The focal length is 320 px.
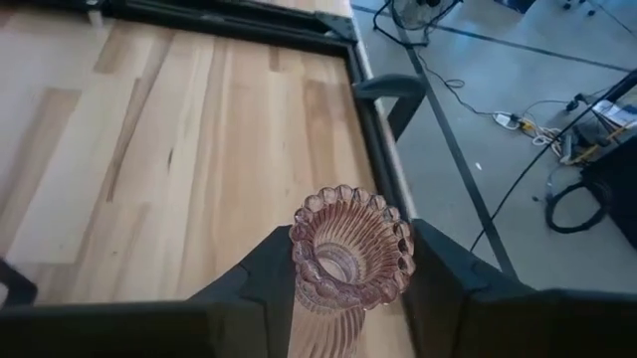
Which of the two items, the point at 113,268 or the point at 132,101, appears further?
the point at 132,101

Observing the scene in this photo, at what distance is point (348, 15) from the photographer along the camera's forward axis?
1.701ft

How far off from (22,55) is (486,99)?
7.846 ft

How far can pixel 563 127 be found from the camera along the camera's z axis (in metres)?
2.21

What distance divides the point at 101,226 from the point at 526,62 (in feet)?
10.81

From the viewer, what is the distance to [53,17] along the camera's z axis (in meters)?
0.36

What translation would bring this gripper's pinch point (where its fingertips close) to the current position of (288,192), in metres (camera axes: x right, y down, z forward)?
(-0.037, -0.008, 0.200)

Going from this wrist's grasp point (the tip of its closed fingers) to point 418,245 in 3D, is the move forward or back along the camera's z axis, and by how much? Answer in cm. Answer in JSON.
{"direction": "back", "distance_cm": 2.1}

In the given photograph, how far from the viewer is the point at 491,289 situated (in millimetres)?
62

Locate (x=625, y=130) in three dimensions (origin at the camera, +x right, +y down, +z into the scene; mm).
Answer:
(1926, -314, 1985)

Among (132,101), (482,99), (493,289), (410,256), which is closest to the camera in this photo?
(493,289)

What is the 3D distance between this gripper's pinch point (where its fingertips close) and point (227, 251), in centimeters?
17.6

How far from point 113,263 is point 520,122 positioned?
2.41 m

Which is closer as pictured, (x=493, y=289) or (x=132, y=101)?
(x=493, y=289)

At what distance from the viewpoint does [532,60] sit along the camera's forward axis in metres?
2.74

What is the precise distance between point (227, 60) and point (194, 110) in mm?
99

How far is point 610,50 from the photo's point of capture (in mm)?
3349

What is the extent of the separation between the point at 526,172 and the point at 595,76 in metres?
2.04

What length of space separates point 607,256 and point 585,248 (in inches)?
4.67

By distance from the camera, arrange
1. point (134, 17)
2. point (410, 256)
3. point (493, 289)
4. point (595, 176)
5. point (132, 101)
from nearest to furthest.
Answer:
1. point (493, 289)
2. point (410, 256)
3. point (132, 101)
4. point (134, 17)
5. point (595, 176)

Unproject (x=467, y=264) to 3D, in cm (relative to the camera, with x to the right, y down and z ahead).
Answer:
(3.5, 1.9, 7.4)

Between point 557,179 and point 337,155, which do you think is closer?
point 337,155

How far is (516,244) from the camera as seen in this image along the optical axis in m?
1.48

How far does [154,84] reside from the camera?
0.34 m

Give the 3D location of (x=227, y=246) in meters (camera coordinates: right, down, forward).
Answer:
(-0.072, 0.053, 0.263)

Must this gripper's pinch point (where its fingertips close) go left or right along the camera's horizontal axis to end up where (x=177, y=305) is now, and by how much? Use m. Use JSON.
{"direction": "left", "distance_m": 0.026}

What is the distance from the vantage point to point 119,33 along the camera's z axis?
376mm
